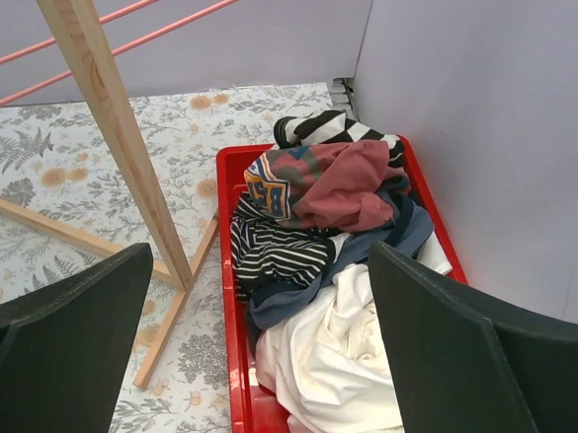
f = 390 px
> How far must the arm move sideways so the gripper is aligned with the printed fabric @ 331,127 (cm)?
right by 8.2 centimeters
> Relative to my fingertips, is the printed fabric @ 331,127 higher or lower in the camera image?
higher
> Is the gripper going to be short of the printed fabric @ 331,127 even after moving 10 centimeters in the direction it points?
yes
